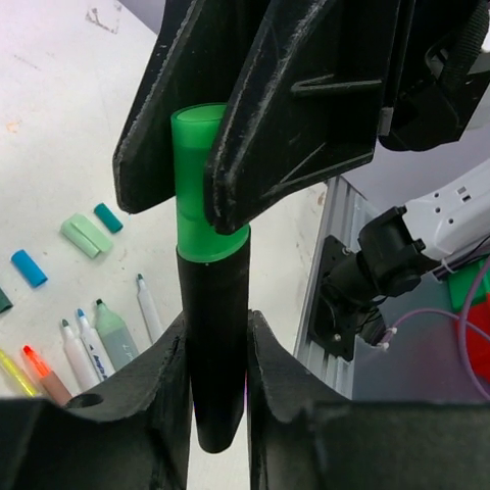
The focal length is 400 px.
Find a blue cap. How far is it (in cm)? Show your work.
Location: (23, 262)
Edge pixels: (15, 252), (41, 284)
Span in the image = sqrt((41 - 15)**2 + (284 - 252)**2) = 41 px
Actual span ~ 3.2 cm
Distance = focal length * actual span / span in the image = 400 * 3.2 / 41 = 31.2 cm
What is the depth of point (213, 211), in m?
0.075
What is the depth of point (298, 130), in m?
0.099
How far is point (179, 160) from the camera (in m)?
0.082
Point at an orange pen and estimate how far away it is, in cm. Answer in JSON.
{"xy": [51, 382], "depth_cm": 27.8}
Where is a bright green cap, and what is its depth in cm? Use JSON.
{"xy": [196, 123], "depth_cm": 7.7}
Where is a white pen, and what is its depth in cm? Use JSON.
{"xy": [101, 361], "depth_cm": 31.2}
